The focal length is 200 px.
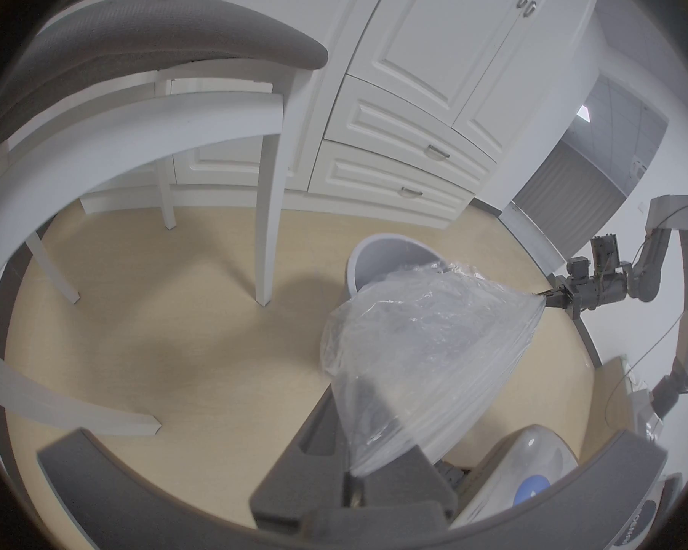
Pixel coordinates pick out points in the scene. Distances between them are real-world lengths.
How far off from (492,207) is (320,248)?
226.3 cm

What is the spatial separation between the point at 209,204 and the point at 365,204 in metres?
0.546

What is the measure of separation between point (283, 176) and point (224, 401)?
0.370m

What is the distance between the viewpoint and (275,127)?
0.158m

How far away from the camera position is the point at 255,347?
36.0 centimetres

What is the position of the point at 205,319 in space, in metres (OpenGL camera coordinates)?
(-0.286, -0.091, -0.354)

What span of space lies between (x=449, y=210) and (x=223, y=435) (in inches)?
44.25

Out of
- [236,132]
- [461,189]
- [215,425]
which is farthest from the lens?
[461,189]

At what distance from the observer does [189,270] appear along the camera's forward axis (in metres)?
0.402

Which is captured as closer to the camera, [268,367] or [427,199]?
[268,367]

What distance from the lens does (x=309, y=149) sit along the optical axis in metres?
0.498

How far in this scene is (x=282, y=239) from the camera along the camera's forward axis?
56.9cm

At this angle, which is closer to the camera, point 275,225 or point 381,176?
point 275,225

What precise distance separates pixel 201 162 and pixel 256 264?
0.384 metres

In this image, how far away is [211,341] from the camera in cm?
33.3

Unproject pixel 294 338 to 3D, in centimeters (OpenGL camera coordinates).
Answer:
(-10.5, -13.3, -39.9)

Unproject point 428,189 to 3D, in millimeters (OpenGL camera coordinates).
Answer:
(344, 354, -734)

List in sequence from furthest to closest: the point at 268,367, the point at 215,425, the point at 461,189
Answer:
the point at 461,189 > the point at 268,367 > the point at 215,425

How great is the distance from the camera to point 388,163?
0.597m

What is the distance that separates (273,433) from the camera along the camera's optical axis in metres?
0.271

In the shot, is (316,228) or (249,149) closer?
(249,149)

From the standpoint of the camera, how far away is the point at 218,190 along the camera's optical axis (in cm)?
51.3

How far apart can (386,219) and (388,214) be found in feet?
0.101
